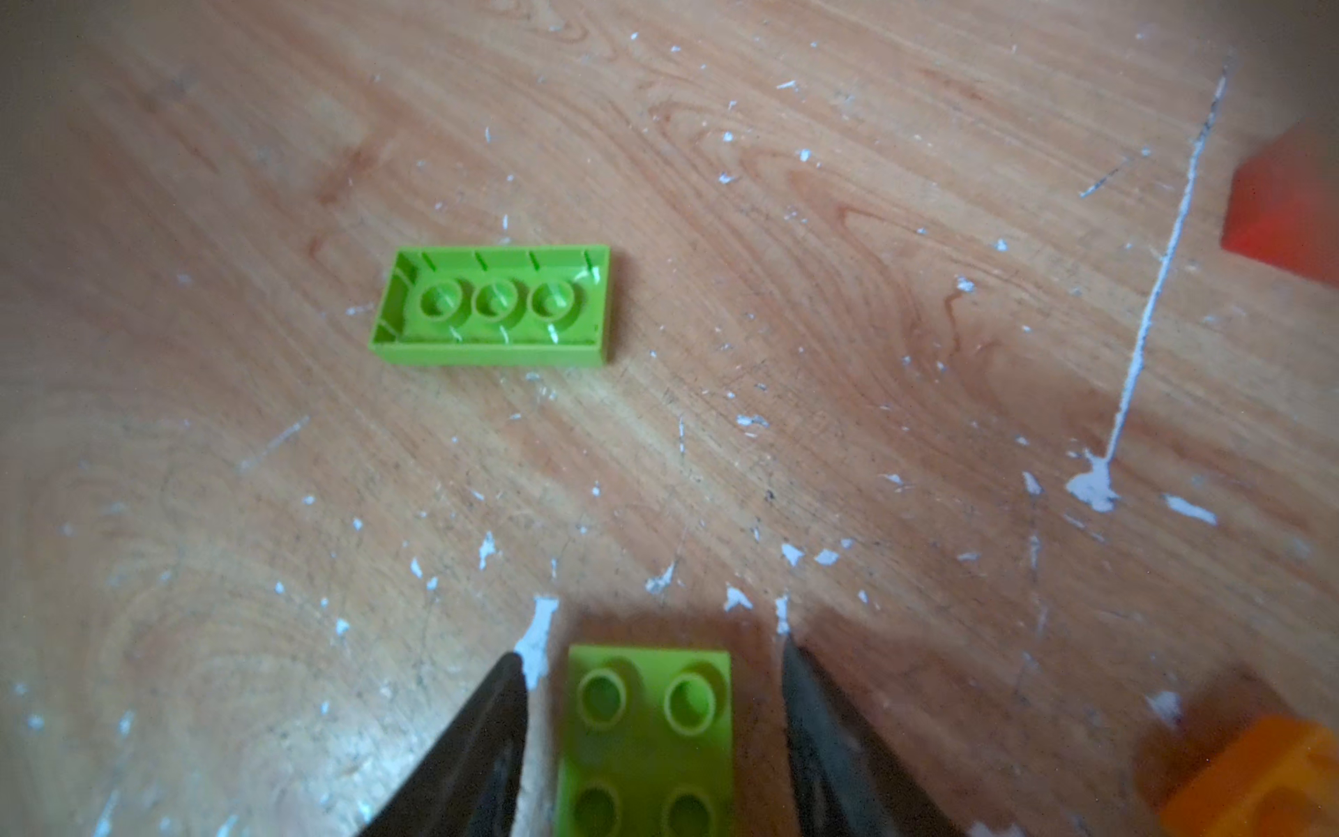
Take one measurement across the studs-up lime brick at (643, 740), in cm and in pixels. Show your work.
Actual size ≈ 3.2 cm
Opposite edges: (558, 740), (733, 740)
Size in the image = 733 − 558 = 175 px
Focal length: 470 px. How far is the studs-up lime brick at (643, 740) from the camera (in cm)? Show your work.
Distance from the camera = focal length × actual size ÷ size in the image = 470 × 3.2 ÷ 175 = 8.6 cm
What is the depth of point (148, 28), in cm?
21.5
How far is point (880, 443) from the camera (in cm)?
12.3
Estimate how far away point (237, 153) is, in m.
0.180
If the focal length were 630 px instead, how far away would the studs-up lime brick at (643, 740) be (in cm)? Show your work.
Distance from the camera = focal length × actual size ÷ size in the image = 630 × 3.2 ÷ 175 = 11.5 cm
